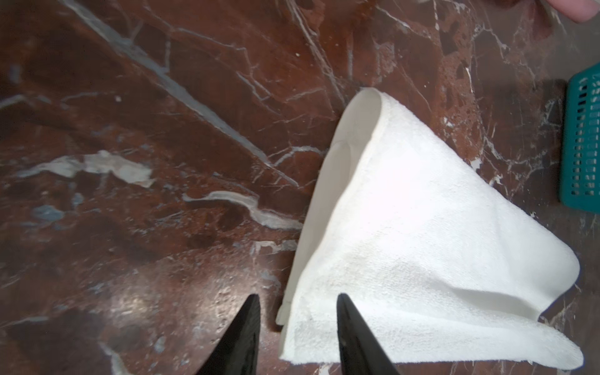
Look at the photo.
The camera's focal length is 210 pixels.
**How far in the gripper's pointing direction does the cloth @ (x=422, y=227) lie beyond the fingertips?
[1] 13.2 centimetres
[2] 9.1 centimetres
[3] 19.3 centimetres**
2

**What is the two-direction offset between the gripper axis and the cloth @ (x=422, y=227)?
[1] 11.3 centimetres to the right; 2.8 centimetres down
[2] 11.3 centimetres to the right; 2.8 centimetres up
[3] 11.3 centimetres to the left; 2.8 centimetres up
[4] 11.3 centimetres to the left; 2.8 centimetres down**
1

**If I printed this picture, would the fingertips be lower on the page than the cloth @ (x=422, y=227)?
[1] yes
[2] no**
1

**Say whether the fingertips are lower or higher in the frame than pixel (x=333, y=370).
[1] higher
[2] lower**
1

